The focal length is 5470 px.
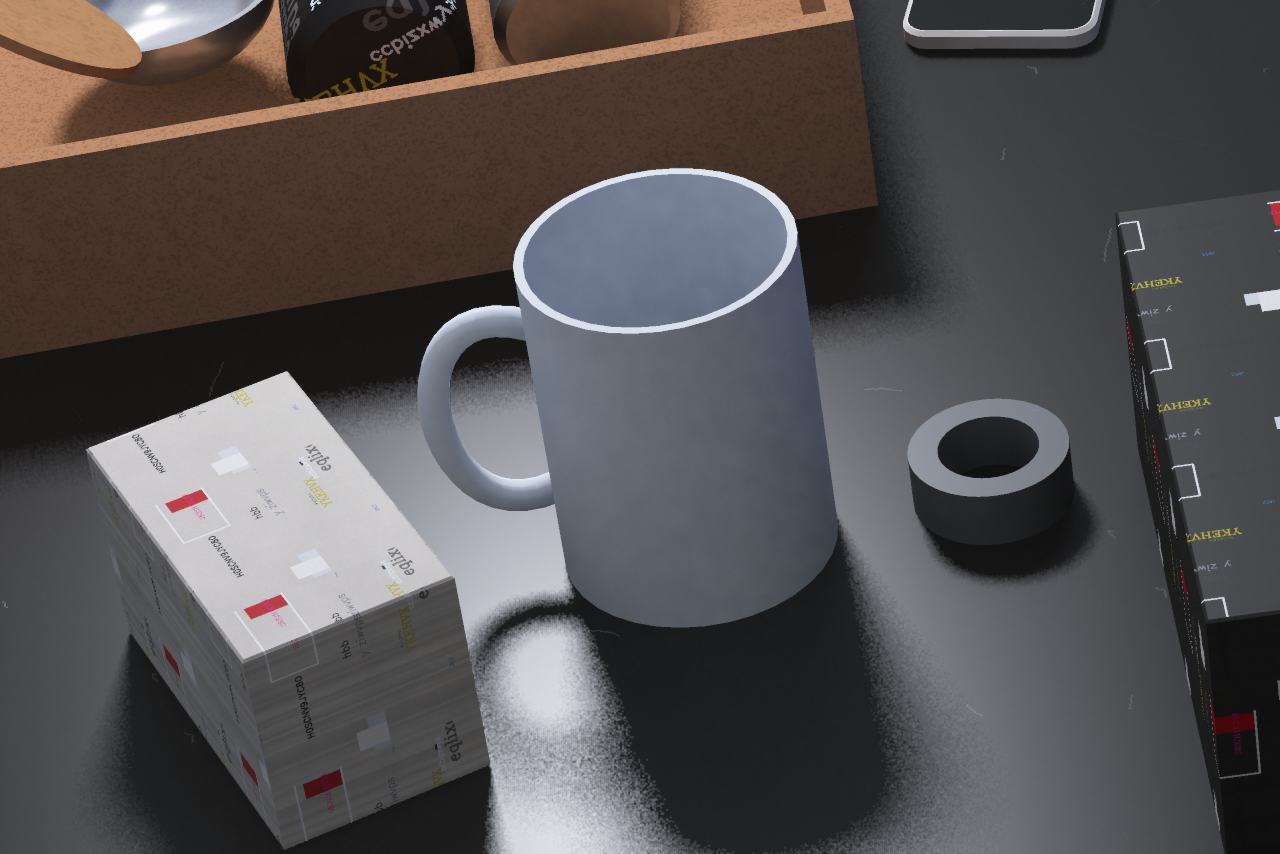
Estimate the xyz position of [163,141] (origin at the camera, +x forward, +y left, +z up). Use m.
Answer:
(1.813, 0.158, 0.095)

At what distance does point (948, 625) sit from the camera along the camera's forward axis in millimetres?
1672

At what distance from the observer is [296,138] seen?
1.818m

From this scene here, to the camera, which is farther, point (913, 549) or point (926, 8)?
point (926, 8)

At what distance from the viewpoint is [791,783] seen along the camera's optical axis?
1.622 metres

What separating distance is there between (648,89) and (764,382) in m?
0.205

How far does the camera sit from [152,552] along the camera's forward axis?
1.645 m

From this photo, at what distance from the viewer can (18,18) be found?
1880 millimetres

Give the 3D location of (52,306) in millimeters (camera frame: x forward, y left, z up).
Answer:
(1846, 198, 41)

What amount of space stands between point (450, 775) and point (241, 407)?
13.7 cm

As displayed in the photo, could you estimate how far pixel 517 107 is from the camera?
1.821 meters

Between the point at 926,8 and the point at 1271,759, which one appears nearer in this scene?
the point at 1271,759

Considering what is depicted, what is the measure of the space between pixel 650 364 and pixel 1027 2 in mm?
359

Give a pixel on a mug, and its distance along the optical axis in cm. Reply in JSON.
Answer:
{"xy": [663, 412], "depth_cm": 164.0}

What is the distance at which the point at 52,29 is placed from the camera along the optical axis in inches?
74.27

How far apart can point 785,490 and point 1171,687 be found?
134 millimetres

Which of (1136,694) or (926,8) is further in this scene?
(926,8)

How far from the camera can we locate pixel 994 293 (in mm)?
1810
